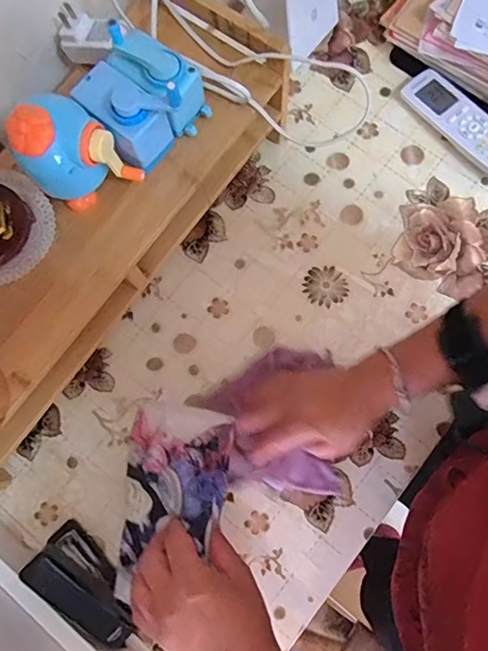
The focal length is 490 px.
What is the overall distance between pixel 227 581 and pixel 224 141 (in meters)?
0.385

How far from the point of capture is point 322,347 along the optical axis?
1.781 ft

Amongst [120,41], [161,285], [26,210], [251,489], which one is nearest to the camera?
[120,41]

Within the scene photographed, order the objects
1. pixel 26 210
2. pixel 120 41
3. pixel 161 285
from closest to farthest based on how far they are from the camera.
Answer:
pixel 120 41
pixel 26 210
pixel 161 285

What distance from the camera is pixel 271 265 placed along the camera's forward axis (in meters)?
0.571

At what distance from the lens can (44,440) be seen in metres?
0.536

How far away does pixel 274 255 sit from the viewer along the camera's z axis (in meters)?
0.573

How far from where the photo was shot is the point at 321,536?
19.87 inches

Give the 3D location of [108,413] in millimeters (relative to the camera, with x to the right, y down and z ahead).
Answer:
(-149, 97, 540)

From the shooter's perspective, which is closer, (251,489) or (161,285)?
(251,489)

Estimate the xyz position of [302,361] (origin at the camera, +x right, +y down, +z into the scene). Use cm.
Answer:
(6.1, 3.8, 51.2)

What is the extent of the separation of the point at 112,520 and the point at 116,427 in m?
0.095

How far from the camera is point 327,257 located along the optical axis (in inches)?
22.43

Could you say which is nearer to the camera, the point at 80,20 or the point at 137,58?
the point at 137,58

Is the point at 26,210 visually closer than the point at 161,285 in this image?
Yes

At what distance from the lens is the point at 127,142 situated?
1.394 ft

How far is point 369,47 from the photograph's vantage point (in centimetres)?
62.3

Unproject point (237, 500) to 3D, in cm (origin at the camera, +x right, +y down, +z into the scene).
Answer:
(-0.7, 18.4, 51.4)

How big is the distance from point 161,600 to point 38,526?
223 millimetres

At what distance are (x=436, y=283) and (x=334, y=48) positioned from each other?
0.330m

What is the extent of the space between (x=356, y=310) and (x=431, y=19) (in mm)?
352

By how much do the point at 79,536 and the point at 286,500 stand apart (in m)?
0.219

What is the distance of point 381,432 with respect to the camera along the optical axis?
52.5 centimetres
